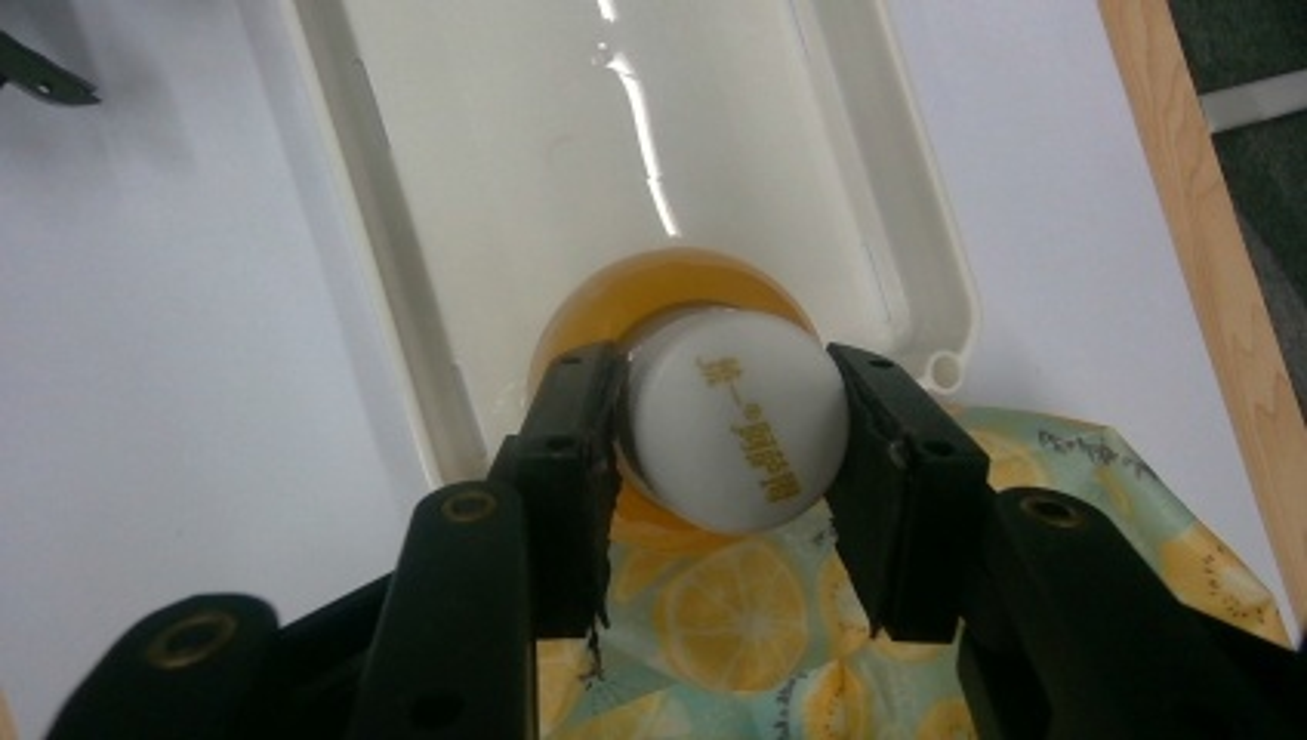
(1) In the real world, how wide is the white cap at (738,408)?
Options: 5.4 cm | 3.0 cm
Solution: 3.0 cm
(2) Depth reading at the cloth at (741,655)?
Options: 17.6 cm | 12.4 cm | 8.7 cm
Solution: 17.6 cm
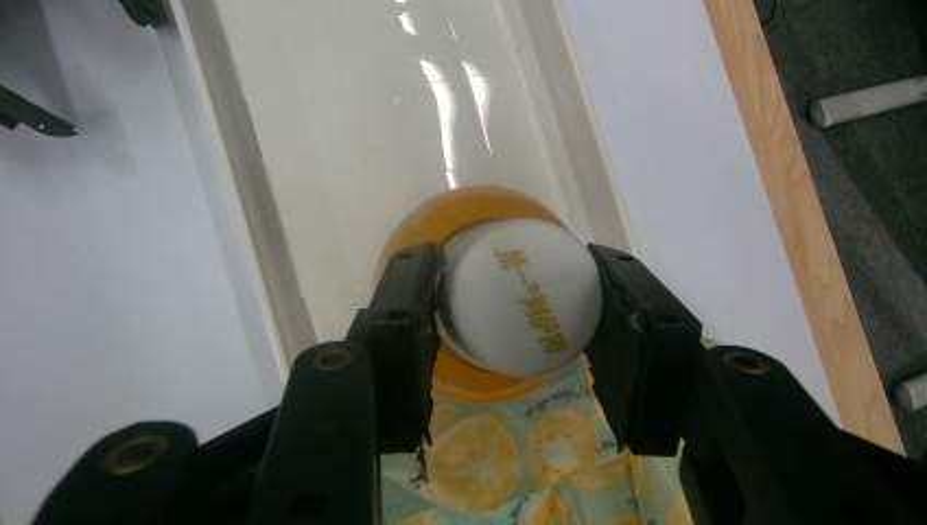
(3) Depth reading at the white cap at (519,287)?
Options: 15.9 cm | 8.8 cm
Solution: 8.8 cm
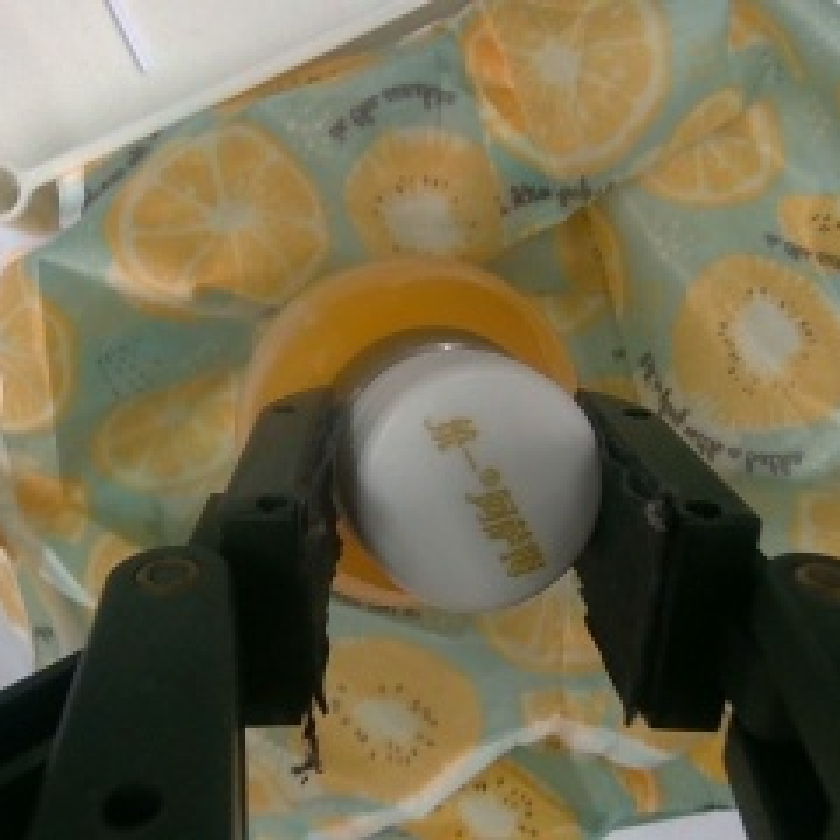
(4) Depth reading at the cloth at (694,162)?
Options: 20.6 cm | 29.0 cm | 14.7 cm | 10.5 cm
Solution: 20.6 cm
